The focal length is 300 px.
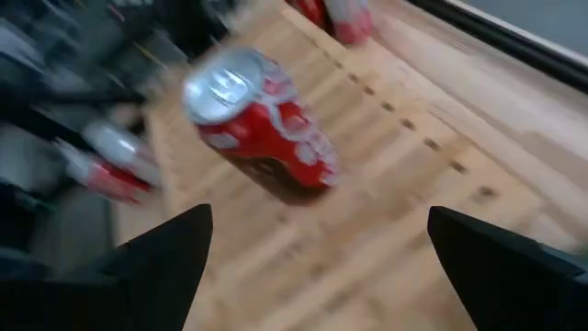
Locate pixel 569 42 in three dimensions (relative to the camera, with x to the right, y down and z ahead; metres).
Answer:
(0.347, -0.158, 0.380)

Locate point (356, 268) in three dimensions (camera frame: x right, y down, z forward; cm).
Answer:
(4.0, 7.4, 21.3)

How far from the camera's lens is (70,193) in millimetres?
760

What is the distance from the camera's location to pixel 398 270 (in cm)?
20.1

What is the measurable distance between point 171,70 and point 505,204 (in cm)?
83.5

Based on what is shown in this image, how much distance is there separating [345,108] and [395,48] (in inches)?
11.60

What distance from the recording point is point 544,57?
0.382 meters

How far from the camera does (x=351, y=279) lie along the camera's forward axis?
212mm

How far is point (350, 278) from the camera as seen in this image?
21.2 centimetres

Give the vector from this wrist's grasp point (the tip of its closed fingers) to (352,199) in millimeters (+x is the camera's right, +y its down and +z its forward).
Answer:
(32, 8, 129)

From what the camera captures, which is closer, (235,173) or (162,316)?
(162,316)

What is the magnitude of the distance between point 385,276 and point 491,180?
0.319ft

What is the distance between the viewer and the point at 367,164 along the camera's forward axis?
0.809ft

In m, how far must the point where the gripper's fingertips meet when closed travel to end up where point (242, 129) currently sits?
0.076

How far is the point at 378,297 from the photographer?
198 millimetres

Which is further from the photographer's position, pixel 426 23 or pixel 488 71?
pixel 426 23

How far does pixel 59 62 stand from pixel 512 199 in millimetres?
3126

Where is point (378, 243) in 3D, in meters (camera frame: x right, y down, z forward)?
(0.057, 0.056, 0.215)

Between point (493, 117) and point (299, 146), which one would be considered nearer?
point (299, 146)

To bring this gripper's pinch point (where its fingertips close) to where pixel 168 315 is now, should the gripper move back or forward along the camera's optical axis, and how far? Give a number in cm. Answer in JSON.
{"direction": "back", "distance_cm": 3.2}

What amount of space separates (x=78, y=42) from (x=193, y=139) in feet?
3.552

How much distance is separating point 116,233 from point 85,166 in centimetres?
15.2

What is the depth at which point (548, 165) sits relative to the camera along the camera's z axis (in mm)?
336

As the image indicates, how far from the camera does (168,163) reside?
36.0cm

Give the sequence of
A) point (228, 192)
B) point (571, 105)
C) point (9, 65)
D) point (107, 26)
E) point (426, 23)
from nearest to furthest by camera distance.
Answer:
point (228, 192) → point (571, 105) → point (426, 23) → point (107, 26) → point (9, 65)

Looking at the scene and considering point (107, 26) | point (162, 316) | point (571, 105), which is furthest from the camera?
point (107, 26)

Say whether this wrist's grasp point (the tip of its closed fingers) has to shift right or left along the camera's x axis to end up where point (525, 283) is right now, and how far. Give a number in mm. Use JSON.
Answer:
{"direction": "right", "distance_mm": 41}
